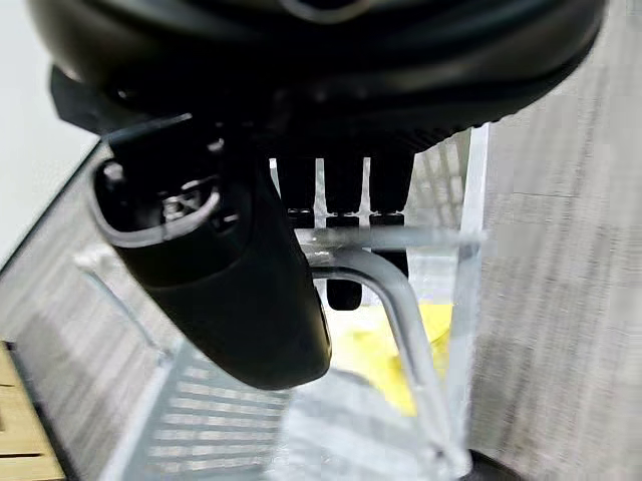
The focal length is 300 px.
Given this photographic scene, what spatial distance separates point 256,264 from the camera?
0.06 metres

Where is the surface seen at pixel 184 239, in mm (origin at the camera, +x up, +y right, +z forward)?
(2, -24, 54)

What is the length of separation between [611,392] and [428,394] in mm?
557

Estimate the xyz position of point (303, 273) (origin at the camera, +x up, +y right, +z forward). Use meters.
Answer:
(-0.006, -0.004, 0.079)

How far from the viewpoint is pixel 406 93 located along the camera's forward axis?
49 millimetres

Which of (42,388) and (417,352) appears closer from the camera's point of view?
(417,352)

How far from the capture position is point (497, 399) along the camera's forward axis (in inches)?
21.13

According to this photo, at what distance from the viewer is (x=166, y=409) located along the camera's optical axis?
272mm

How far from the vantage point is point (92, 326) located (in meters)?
1.21

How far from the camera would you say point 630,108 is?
25.43 inches

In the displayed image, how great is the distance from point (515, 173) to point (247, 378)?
821 millimetres

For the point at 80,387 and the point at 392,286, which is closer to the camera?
the point at 392,286

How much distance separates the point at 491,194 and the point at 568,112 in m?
0.27

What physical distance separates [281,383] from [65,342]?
5.236 feet

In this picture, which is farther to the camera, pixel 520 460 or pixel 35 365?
pixel 35 365

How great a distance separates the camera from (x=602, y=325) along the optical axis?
1.674 feet

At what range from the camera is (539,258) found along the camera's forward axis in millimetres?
608
